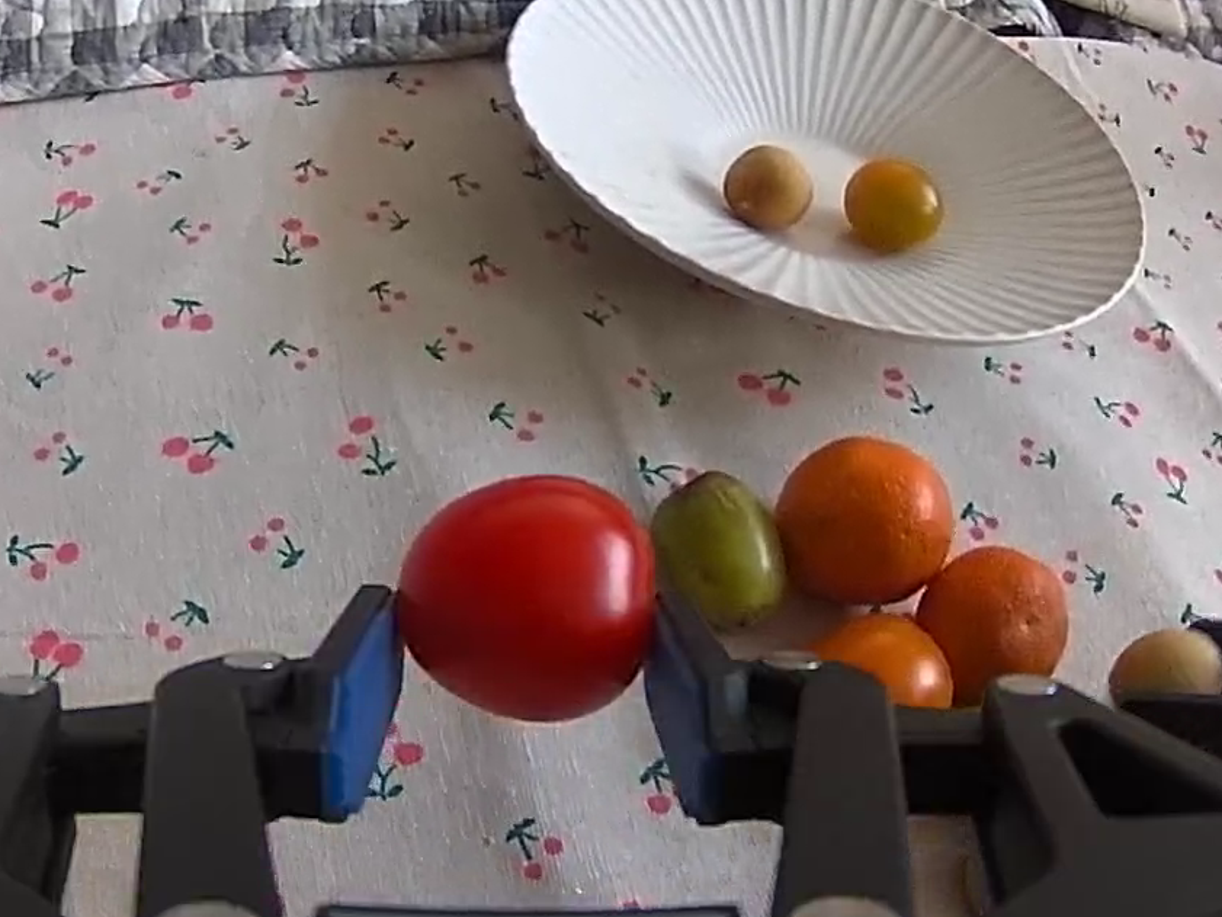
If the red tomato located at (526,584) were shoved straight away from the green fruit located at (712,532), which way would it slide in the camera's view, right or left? left
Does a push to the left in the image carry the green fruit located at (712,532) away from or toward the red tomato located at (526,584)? toward
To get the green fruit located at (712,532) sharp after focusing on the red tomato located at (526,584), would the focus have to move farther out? yes
